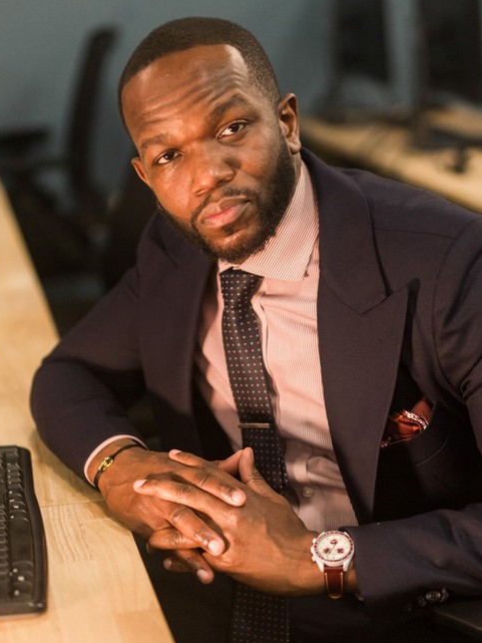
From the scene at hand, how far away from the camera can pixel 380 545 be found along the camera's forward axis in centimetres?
131

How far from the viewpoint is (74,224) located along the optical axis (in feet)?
13.2

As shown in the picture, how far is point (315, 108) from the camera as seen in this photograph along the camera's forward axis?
470cm

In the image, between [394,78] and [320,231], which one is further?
[394,78]

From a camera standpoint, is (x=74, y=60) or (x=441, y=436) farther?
(x=74, y=60)

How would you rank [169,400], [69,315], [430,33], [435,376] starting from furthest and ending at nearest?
[430,33]
[69,315]
[169,400]
[435,376]

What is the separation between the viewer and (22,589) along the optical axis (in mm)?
1257

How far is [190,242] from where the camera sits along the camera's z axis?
164 centimetres

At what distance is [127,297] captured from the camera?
1.83 m

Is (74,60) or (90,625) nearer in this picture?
(90,625)

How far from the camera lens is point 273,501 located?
142 centimetres

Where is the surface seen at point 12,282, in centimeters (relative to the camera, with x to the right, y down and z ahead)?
(-53, -9, 260)

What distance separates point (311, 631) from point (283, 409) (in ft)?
1.07

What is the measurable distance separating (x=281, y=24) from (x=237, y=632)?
3.50m

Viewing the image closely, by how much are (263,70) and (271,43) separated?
3.14m

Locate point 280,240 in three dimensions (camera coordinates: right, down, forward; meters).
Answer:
(0.06, -0.12, 1.61)

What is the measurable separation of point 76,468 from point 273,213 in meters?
0.46

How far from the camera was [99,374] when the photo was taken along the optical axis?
1.85 m

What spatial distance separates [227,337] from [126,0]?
123 inches

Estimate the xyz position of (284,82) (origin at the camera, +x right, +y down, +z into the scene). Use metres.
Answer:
(0.18, -1.01, 4.73)

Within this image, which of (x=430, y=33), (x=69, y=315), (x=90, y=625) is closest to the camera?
(x=90, y=625)

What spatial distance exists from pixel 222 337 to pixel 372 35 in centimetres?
292

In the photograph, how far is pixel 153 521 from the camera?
4.71 ft
